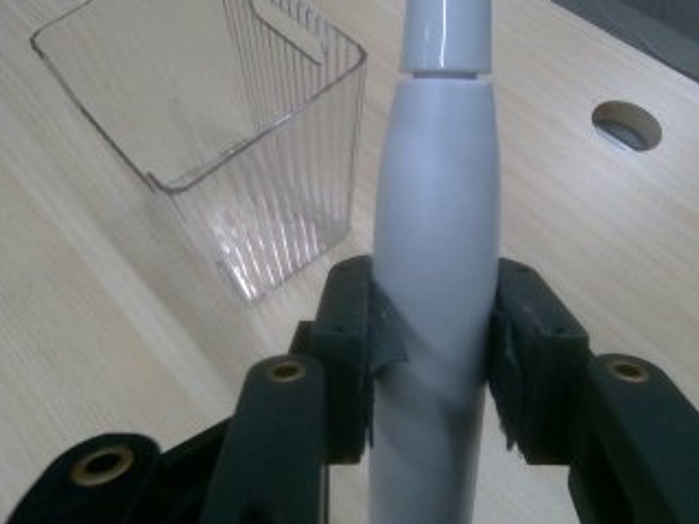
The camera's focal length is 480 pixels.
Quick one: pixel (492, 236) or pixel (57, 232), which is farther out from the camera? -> Pixel (57, 232)
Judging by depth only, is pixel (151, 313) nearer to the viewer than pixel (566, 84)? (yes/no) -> Yes
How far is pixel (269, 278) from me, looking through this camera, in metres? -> Approximately 0.251 m
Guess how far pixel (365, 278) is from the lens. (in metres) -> Approximately 0.093 m
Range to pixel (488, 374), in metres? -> Approximately 0.092 m
